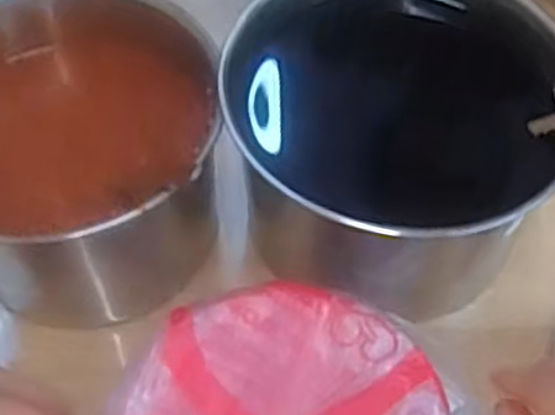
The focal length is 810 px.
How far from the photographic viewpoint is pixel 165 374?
33.2cm

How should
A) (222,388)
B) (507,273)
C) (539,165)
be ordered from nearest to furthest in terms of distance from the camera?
(222,388) → (539,165) → (507,273)

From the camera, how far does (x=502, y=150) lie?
0.397 m

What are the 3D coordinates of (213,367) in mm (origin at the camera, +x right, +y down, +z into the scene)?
(-27, 67, 336)

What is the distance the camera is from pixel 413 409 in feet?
1.064

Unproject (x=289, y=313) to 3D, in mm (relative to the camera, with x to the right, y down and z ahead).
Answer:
(5, 47, 354)

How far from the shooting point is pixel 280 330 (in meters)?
0.349

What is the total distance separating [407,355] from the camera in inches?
13.41

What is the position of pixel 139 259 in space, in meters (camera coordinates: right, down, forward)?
(-0.076, 0.029, 0.458)

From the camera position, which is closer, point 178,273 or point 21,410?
point 21,410

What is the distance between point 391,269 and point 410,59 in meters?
0.104

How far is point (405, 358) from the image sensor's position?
0.339 meters

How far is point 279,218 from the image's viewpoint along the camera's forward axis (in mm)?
423

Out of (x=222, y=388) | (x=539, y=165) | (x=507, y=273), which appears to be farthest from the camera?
(x=507, y=273)

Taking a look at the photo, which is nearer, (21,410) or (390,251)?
(21,410)

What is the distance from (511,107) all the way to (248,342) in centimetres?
17.4

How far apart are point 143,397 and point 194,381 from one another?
0.070ft

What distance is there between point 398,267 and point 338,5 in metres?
0.132

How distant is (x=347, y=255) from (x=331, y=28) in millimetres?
111

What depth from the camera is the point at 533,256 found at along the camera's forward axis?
0.461 meters

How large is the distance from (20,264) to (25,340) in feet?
0.131

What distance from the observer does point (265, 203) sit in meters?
0.426

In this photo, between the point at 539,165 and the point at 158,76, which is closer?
the point at 539,165
